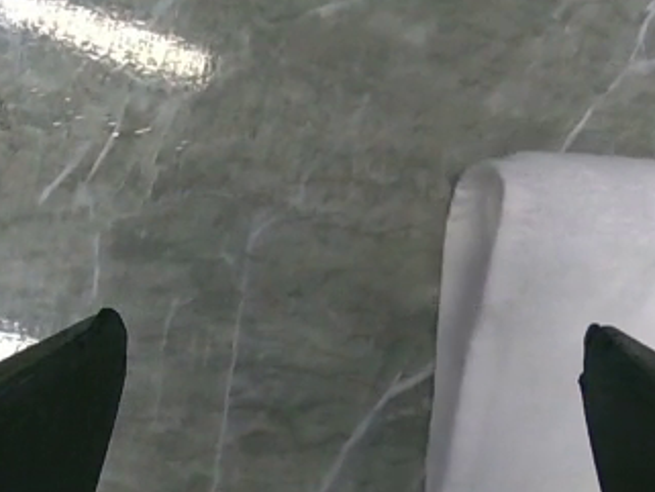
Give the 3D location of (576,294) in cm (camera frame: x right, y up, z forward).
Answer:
(8.5, -1.7, 26.8)

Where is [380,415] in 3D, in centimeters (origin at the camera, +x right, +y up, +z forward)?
(1.9, -6.0, 28.4)

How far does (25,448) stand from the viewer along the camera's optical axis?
11.3cm

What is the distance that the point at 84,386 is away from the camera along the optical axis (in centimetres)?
13.3

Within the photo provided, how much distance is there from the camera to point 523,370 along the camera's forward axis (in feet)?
0.888

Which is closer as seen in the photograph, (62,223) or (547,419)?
(62,223)

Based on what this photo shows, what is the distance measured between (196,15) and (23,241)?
0.291ft

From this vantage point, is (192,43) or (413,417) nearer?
(192,43)

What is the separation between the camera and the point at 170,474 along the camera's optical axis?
0.891 feet

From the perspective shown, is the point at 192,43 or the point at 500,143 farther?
the point at 500,143

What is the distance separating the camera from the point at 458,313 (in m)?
0.280

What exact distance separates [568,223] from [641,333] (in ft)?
0.171

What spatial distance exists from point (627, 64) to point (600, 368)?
0.185 m

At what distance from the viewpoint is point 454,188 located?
0.278m

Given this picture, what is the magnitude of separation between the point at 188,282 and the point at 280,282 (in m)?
0.030

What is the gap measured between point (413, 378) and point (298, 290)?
53 mm

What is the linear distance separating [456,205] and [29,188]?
13.9 cm

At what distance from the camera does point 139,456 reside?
0.269 metres

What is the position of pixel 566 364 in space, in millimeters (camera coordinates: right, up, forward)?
(83, -41, 273)

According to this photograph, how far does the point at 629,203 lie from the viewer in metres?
0.264

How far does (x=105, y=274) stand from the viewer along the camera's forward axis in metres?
0.259
